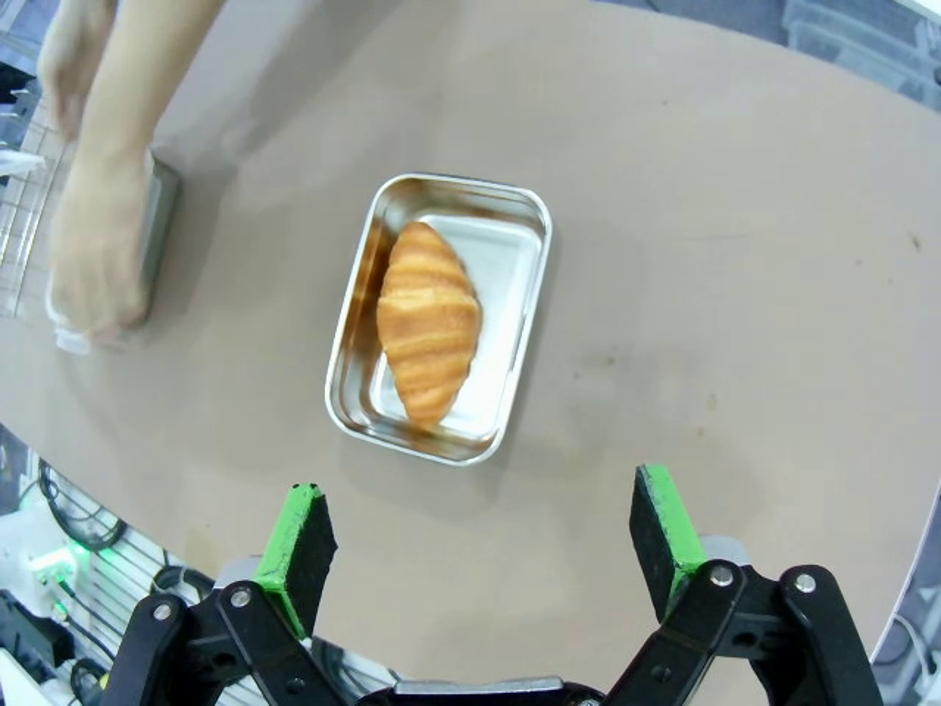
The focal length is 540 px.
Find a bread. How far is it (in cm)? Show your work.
Pixel: (430, 309)
Opposite edges: (407, 412), (446, 241)
Span in pixels = √((446 - 407)² + (412 - 241)²) = 175 px
True span ≈ 12.4 cm
Distance = focal length · true span / span in pixels = 540 · 12.4 / 175 = 38.3 cm
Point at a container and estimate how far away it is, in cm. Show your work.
Pixel: (497, 224)
Opposite edges: (405, 452), (469, 180)
Span in pixels = √((469 - 405)² + (452 - 180)²) = 279 px
True span ≈ 19.0 cm
Distance = focal length · true span / span in pixels = 540 · 19.0 / 279 = 36.8 cm
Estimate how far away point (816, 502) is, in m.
0.328
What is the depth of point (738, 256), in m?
0.350
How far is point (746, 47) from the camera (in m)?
0.349
